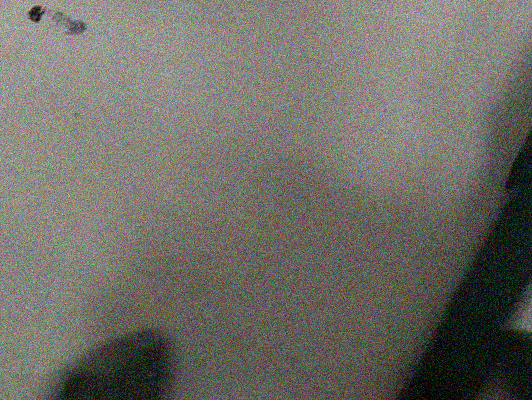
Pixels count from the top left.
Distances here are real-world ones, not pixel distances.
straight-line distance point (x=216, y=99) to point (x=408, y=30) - 0.03 m.
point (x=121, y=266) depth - 0.11 m.
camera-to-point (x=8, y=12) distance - 0.12 m.
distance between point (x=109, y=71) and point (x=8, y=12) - 0.02 m.
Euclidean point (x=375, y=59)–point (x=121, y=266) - 0.05 m.
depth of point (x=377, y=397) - 0.10 m.
